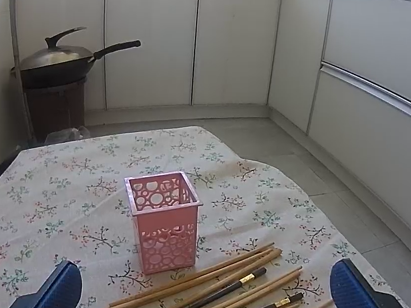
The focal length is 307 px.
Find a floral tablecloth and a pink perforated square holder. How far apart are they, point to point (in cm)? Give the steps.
Floral tablecloth: at (50, 202), depth ~ 46.2 cm
Pink perforated square holder: at (164, 222), depth ~ 32.9 cm
Offset across the image ~ 21.8 cm
Depth offset = 46.2 - 32.9 = 13.3 cm
Distance = sqrt(offset across the image**2 + depth offset**2) = sqrt(21.8**2 + 13.3**2) = 25.5 cm
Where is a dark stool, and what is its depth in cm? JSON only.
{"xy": [57, 112], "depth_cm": 100.1}
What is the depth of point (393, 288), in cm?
66.9
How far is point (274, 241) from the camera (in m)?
0.430
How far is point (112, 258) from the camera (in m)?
0.380
